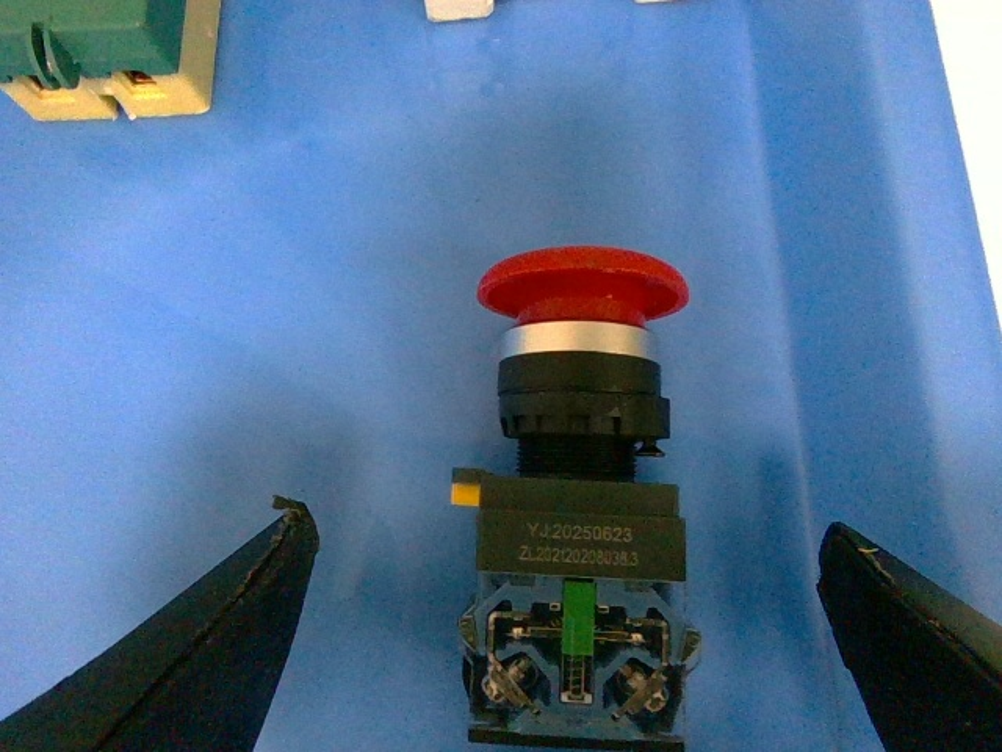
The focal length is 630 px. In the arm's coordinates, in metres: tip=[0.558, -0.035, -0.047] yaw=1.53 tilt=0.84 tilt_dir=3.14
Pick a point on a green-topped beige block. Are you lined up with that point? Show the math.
Green-topped beige block: at (104, 54)
Going straight down, the gripper lands at: (555, 516)
Error right in the picture ≈ -0.095 m
Error up in the picture ≈ 0.094 m
Picture right, in the arm's axes = (cos(yaw), sin(yaw)) = (cos(1.53), sin(1.53)) = (0.041, 0.999)
Picture up, in the arm's axes = (-sin(yaw), cos(yaw)) = (-0.999, 0.041)
Move = error right * picture right + error up * picture up = -0.095 * (0.041, 0.999) + 0.094 * (-0.999, 0.041) = (-0.098, -0.091) m
New position = tip + move = (0.558, -0.035) + (-0.098, -0.091) = (0.460, -0.126) m
Length of the move = sqrt((-0.098)^2 + (-0.091)^2) = 0.134 m
Lined up (within 0.02 m)? 0.134 >= 0.02, so no
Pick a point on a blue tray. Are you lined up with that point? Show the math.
Blue tray: at (315, 315)
Going straight down, the gripper lands at: (555, 516)
Error right in the picture ≈ -0.052 m
Error up in the picture ≈ 0.047 m
Picture right, in the arm's axes = (cos(yaw), sin(yaw)) = (cos(1.53), sin(1.53)) = (0.041, 0.999)
Picture up, in the arm's axes = (-sin(yaw), cos(yaw)) = (-0.999, 0.041)
Move = error right * picture right + error up * picture up = -0.052 * (0.041, 0.999) + 0.047 * (-0.999, 0.041) = (-0.049, -0.050) m
New position = tip + move = (0.558, -0.035) + (-0.049, -0.050) = (0.509, -0.085) m
Length of the move = sqrt((-0.049)^2 + (-0.050)^2) = 0.070 m
Lined up (within 0.02 m)? 0.070 >= 0.02, so no
